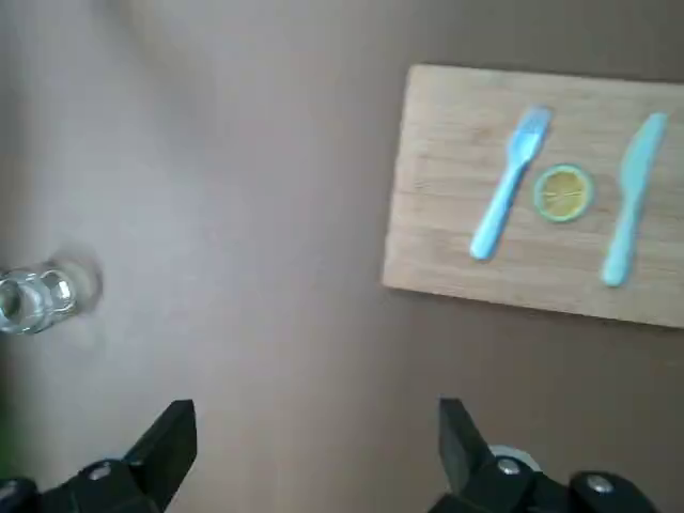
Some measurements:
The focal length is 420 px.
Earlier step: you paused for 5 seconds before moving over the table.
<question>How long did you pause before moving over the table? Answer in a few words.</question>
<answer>5 seconds</answer>
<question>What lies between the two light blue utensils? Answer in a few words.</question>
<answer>A round lemon-slice-like item</answer>
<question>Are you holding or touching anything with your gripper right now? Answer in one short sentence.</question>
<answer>No, your gripper isn't holding or touching anything.</answer>
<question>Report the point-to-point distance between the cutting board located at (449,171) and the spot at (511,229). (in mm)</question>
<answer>92 mm</answer>
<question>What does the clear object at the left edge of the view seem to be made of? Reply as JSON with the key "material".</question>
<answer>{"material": "glass or clear plastic"}</answer>
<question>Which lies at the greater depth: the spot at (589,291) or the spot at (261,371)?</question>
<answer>the spot at (261,371)</answer>
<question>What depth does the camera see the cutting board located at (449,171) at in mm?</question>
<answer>446 mm</answer>
